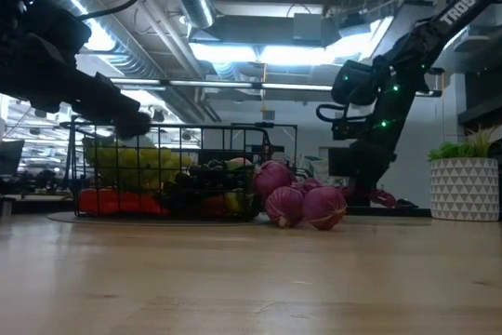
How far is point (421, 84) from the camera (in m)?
0.473
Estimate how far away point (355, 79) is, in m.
0.508
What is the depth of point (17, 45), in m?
0.279
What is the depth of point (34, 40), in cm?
28.0
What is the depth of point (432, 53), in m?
0.480
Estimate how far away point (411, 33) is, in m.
0.476
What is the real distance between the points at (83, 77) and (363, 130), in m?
0.385
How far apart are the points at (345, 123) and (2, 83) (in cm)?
43.2
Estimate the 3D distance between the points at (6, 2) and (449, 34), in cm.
58.4
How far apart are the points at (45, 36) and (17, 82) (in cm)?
8.1
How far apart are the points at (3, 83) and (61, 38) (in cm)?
7.5
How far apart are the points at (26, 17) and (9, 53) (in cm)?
7.0
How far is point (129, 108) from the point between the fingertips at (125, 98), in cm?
2.5
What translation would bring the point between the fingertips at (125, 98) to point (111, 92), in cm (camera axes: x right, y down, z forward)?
-0.1, 0.0, -2.6
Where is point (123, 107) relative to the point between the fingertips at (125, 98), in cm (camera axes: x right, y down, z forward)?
-1.6, 0.5, 2.4
